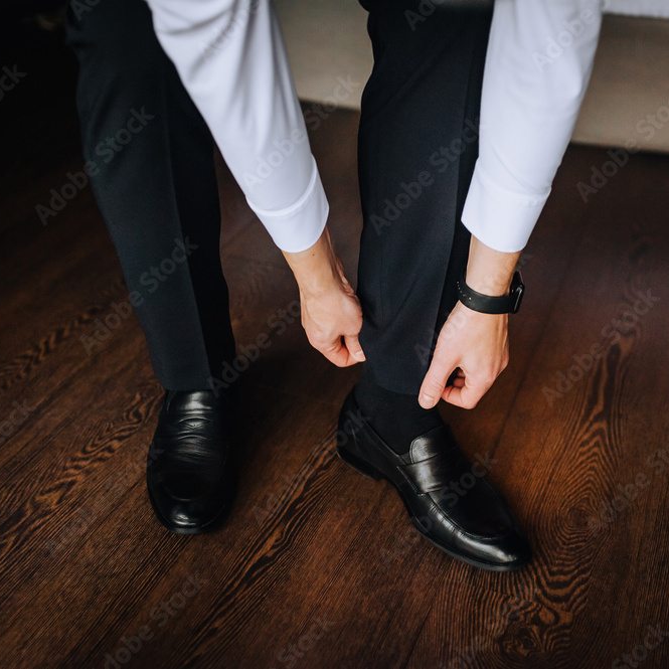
From where the picture was taken, the shirt cuff near (298,217) is about 37 inches away.
The loafer near (440,491) has a depth from the camera of 45 inches.
The estimated depth of the wristwatch near (491,299) from the camera is 38 inches.
Along the camera's viewing axis, the black sock near (394,413) is 45 inches out.
Along the camera's viewing axis, the spot at (534,63) is 33 inches out.
